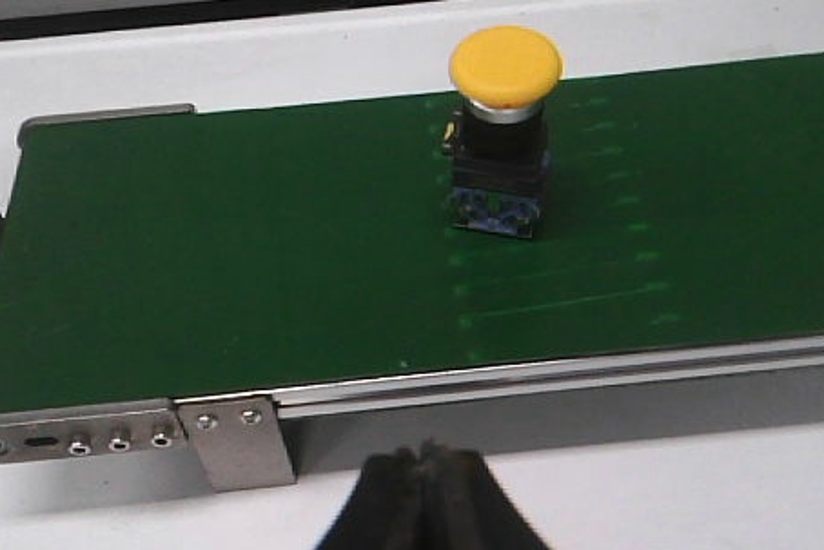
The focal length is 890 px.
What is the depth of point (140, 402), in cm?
31.2
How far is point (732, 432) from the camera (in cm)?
37.5
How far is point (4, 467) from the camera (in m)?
0.377
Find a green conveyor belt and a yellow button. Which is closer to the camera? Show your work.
Green conveyor belt: at (256, 249), depth ≈ 35.4 cm
Yellow button: at (507, 68), depth ≈ 29.9 cm
Depths: 29.9 < 35.4
Closer: yellow button
